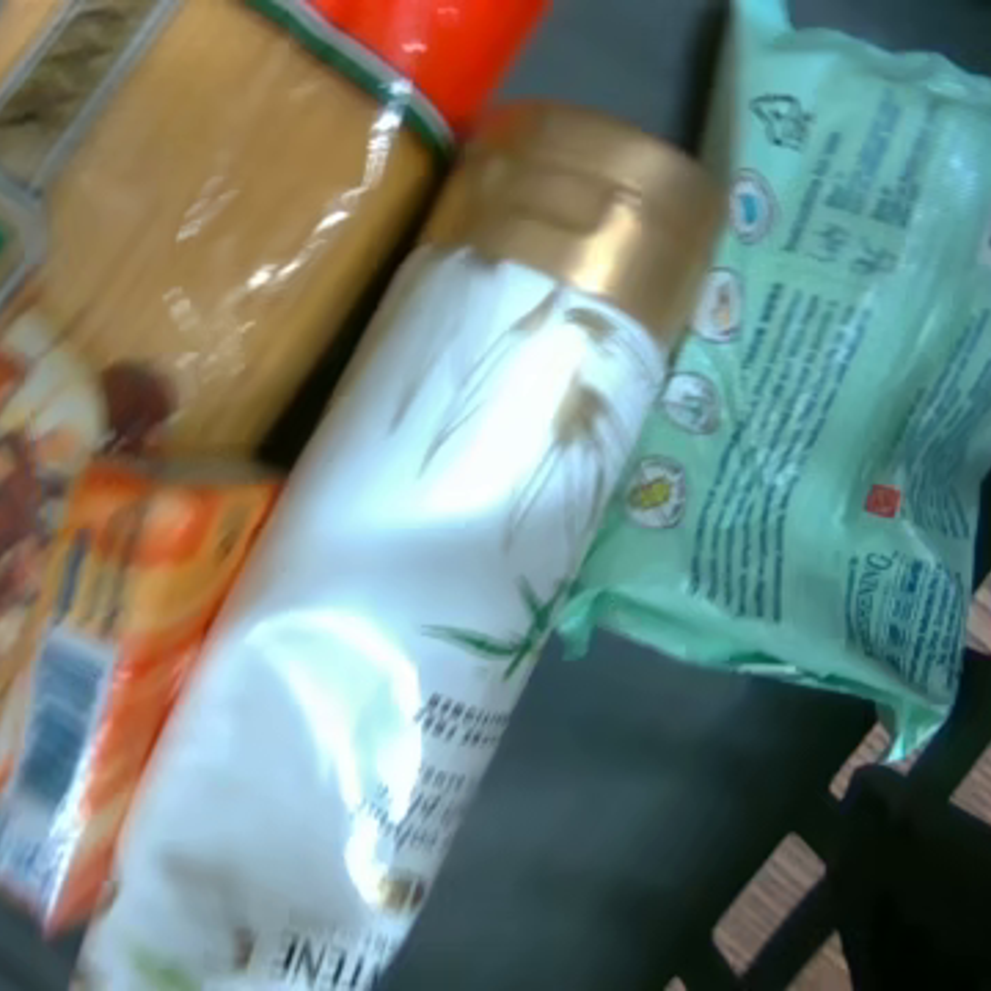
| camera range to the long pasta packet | 15.6 centimeters. |
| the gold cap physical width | 2.6 centimeters. |
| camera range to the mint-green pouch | 15.2 centimeters. |
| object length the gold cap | 4.2 centimeters. |
